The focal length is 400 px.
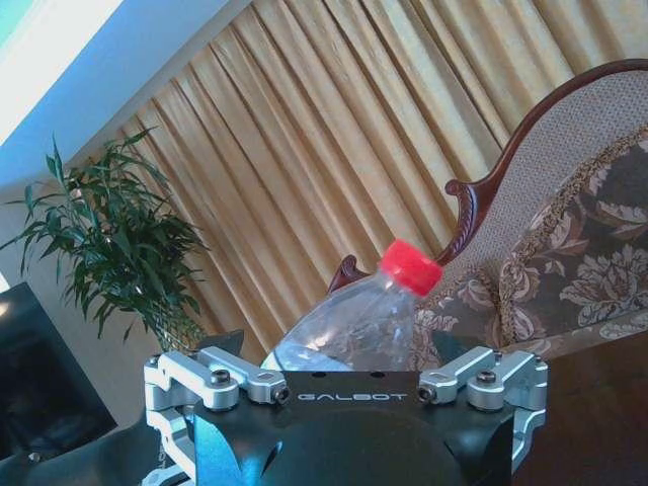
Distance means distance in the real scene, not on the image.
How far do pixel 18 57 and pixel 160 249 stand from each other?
105.0cm

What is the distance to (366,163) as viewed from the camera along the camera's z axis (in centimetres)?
218.5

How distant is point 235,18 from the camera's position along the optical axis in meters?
2.227

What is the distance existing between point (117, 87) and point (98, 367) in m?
1.681

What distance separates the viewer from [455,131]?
194.7 centimetres

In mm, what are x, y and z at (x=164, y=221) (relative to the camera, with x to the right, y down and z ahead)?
(-805, -128, 2050)

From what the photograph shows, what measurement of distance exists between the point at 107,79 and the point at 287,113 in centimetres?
93.1

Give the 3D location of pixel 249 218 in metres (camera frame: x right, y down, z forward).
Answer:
(-0.446, -0.176, 2.524)

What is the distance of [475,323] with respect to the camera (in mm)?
1399

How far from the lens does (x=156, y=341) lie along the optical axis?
2.854 meters

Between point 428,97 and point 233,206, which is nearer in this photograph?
point 428,97

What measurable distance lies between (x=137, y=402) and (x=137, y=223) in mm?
1250

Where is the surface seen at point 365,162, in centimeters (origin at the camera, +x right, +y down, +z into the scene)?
(24.8, -46.0, 218.6)

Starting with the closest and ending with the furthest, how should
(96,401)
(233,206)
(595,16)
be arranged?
1. (595,16)
2. (96,401)
3. (233,206)

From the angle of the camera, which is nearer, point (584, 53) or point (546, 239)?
point (546, 239)

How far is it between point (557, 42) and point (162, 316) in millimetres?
2297

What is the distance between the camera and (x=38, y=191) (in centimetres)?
264.2

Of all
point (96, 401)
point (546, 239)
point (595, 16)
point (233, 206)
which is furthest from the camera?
point (233, 206)

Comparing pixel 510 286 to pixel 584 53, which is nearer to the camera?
pixel 510 286

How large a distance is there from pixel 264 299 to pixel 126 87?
58.40 inches

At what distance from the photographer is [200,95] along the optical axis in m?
2.420

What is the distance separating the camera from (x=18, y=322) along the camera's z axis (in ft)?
6.850

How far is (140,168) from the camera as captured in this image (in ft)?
8.456
